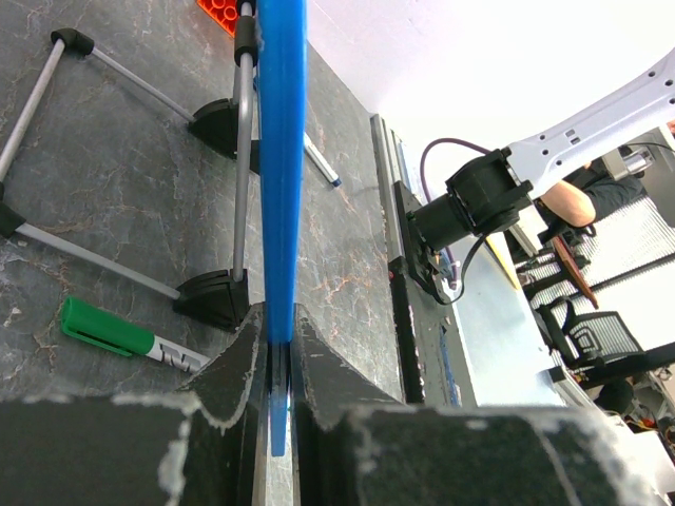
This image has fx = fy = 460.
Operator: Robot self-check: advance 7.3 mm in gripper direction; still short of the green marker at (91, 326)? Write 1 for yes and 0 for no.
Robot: 1
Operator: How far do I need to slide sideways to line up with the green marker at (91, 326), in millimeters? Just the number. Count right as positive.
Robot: -80
